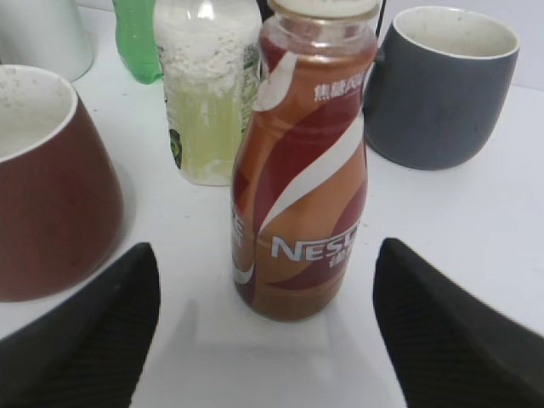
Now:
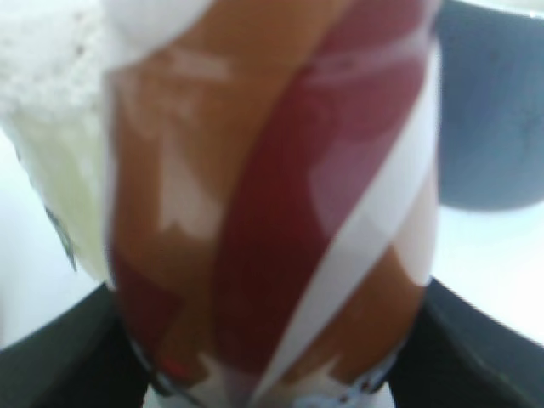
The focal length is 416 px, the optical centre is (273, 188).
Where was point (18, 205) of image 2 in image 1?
[135, 134]
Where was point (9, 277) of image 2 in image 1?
[136, 171]
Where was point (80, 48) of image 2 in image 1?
[217, 51]
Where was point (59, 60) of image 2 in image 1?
[207, 56]
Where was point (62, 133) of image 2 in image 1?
[198, 89]
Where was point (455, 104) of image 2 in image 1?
[402, 100]
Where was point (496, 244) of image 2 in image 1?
[420, 186]
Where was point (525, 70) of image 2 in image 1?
[437, 83]
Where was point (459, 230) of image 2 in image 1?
[400, 177]
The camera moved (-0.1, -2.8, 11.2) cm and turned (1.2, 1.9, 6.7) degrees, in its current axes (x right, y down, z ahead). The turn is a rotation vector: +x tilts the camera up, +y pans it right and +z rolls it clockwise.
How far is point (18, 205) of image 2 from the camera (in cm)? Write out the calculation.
In image 1: (135, 134)
Lens distortion: small
Corrected for the turn = (135, 134) rotated by (-1.2, -1.9, -6.7) degrees = (115, 160)
Shift in x = 115 − 18 = 97 px
Pixels from centre = 115 − 273 = -158 px
Depth = (focal length × move right − pixels from centre × move ahead) ÷ shift = (416 × (-0.1) − (-158) × 11.2) ÷ 97 = (-41.6 − (-1769.6)) ÷ 97 = 1728 ÷ 97 = 17.8 cm
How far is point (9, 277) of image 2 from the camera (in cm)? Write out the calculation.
In image 1: (136, 171)
Lens distortion: small
Corrected for the turn = (136, 171) rotated by (-1.2, -1.9, -6.7) degrees = (120, 197)
Shift in x = 120 − 9 = 111 px
Pixels from centre = 120 − 273 = -153 px
Depth = (focal length × move right − pixels from centre × move ahead) ÷ shift = (416 × (-0.1) − (-153) × 11.2) ÷ 111 = (-41.6 − (-1713.6)) ÷ 111 = 1672 ÷ 111 = 15.1 cm
